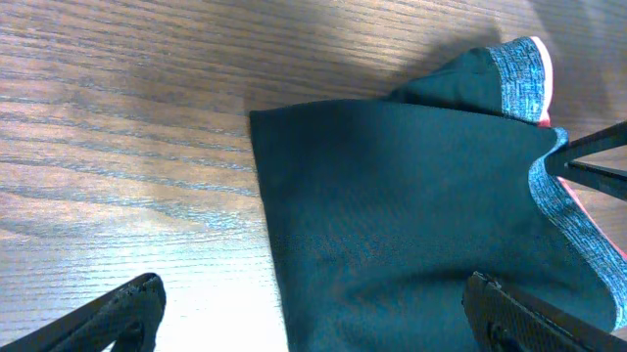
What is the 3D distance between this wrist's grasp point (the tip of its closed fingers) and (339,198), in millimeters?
113

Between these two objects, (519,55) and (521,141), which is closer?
(519,55)

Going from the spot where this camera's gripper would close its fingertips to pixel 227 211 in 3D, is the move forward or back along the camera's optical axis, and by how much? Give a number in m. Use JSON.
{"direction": "forward", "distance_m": 0.096}

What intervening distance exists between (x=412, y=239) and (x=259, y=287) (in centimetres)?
10.8

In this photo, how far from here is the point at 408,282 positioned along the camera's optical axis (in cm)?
21.6

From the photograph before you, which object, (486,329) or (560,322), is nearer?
(560,322)

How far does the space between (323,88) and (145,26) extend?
109mm

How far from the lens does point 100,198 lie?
0.170 m

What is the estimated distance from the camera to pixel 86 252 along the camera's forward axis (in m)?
0.168

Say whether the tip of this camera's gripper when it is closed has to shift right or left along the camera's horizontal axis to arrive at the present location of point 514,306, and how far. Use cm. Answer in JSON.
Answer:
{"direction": "right", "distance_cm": 4.6}

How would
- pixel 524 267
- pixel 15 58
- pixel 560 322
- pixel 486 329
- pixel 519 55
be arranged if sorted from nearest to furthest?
pixel 560 322 → pixel 486 329 → pixel 15 58 → pixel 519 55 → pixel 524 267

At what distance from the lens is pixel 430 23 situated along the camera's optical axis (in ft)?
0.783

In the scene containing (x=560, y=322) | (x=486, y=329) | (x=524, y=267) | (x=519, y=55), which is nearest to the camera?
(x=560, y=322)

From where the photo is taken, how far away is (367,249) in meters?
0.211

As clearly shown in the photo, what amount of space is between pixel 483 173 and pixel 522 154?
0.037m

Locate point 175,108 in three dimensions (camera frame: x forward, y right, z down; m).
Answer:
(0.182, -0.081, -0.039)

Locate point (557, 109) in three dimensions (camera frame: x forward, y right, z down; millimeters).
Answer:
(283, 217, -61)

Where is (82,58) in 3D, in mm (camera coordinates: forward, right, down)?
(167, -124, -63)

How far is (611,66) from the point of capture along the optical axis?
0.308 meters

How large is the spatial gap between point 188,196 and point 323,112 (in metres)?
0.095

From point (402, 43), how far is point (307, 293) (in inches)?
7.35

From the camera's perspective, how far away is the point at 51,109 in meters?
0.162

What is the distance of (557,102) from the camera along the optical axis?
0.929ft

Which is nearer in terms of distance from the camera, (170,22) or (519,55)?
(170,22)

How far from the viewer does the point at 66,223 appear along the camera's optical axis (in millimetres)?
165

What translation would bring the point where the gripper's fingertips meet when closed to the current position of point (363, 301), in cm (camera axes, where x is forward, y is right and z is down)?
(11.2, 3.2, 4.8)

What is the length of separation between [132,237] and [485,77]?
246 millimetres
